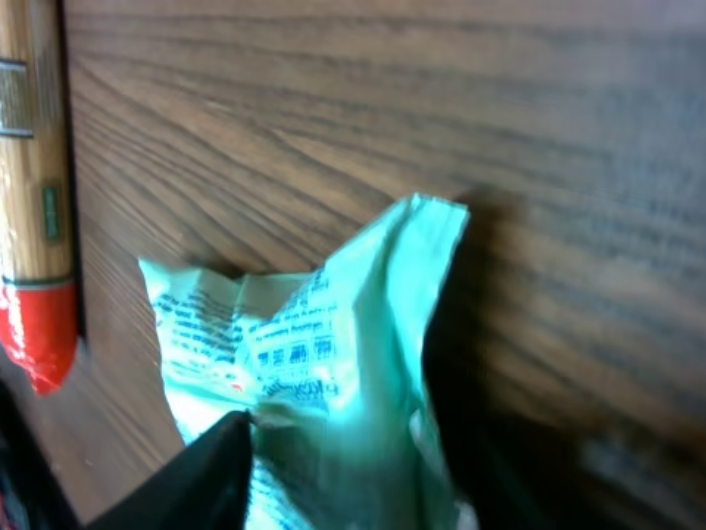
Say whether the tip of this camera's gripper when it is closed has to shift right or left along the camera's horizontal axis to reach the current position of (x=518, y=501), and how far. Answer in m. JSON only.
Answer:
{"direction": "right", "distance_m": 0.021}

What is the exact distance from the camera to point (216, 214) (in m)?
0.149

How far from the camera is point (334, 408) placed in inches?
3.10

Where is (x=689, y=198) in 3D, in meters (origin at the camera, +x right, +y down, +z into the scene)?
(0.046, -0.009, 0.064)

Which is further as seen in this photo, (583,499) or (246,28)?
(246,28)

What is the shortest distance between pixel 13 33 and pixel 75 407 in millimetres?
234

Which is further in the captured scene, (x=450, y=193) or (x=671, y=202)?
(x=450, y=193)

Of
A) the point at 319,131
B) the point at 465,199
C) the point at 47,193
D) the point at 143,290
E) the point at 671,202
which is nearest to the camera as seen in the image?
the point at 671,202

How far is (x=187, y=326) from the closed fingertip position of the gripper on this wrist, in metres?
0.050

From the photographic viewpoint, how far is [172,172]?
164 millimetres

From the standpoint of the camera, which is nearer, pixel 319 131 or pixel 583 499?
pixel 583 499

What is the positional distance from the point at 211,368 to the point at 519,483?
66 mm

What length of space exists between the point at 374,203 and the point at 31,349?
0.242m

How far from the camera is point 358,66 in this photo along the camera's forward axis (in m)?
0.100

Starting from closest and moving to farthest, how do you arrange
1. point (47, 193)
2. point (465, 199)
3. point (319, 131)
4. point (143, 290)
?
point (465, 199)
point (319, 131)
point (143, 290)
point (47, 193)

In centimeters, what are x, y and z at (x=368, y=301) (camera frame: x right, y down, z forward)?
(0.2, 0.6, 7.4)

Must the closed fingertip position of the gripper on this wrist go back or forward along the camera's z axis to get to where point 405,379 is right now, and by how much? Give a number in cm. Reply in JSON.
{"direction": "back", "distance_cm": 1.8}

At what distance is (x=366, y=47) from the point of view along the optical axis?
9.7cm

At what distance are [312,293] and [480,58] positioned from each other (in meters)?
0.049

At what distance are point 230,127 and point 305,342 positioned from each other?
8.1 centimetres

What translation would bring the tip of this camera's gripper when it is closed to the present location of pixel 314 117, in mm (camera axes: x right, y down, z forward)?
(-11, -69, 17)

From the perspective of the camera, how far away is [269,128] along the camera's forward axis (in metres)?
0.124

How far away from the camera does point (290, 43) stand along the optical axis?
0.112 meters

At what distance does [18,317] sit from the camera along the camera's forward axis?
0.249 meters

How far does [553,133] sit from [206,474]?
7.5cm

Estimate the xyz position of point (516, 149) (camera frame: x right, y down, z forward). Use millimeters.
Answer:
(28, -19, 80)

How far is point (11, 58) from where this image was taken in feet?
0.647
